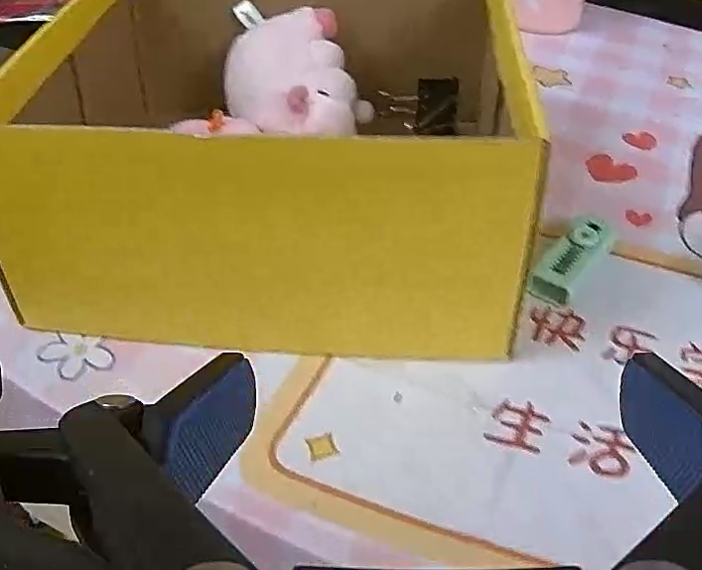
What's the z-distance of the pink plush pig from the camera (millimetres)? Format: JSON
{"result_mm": 406}
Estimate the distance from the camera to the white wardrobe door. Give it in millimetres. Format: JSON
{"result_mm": null}
